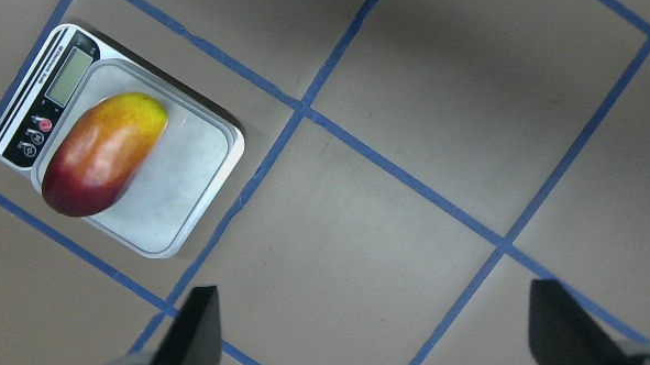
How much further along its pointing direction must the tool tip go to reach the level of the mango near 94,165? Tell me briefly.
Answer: 0.235 metres ahead.
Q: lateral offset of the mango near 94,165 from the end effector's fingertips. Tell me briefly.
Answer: It comes to 0.198 metres left.
